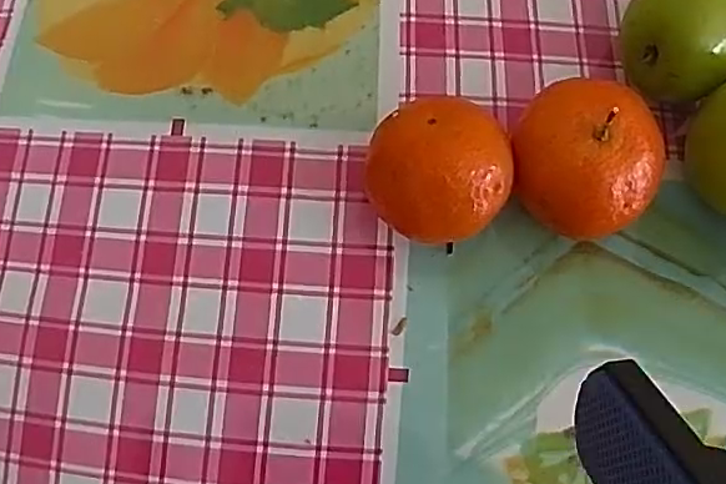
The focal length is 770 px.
the orange seen at (442, 166) width, estimated:
0.036 meters
the orange seen at (442, 166) depth estimate:
0.175 meters
